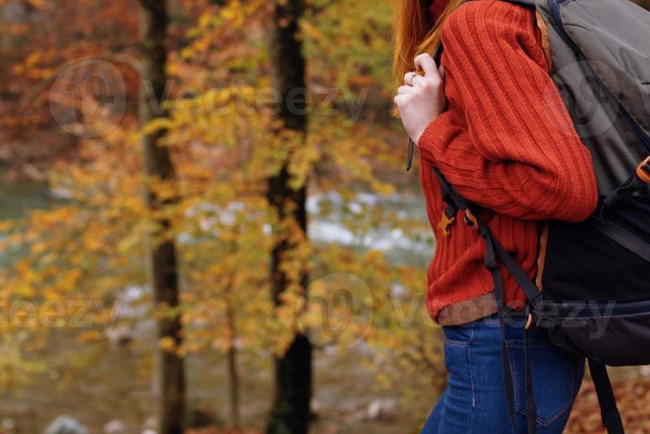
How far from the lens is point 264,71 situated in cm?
1012

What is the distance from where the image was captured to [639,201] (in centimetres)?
178

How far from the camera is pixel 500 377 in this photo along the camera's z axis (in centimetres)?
195

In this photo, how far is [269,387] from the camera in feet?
56.4

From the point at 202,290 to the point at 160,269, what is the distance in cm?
158

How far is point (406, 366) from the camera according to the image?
10356mm

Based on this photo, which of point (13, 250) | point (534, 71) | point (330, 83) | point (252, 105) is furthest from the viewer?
point (13, 250)

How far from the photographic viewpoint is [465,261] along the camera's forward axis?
1.99m

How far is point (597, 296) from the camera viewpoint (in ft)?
6.07

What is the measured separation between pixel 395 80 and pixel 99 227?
8.61 meters

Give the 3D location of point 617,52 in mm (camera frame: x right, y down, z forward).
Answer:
(593, -332, 1802)

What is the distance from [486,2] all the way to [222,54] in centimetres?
1130

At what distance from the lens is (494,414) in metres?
1.96

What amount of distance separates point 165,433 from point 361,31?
5452 mm

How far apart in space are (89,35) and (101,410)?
827 cm

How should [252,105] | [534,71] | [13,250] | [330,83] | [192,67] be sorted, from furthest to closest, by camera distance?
[13,250]
[192,67]
[330,83]
[252,105]
[534,71]

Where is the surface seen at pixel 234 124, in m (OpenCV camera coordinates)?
(-0.87, -0.90, 8.94)

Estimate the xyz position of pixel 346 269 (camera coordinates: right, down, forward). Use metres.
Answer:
(0.23, 0.52, 9.21)

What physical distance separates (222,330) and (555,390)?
9.82 m

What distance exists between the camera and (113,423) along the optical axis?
15558 mm

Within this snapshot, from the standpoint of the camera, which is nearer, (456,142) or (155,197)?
(456,142)

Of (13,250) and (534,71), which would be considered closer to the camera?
(534,71)

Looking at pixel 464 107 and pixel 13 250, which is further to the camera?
pixel 13 250
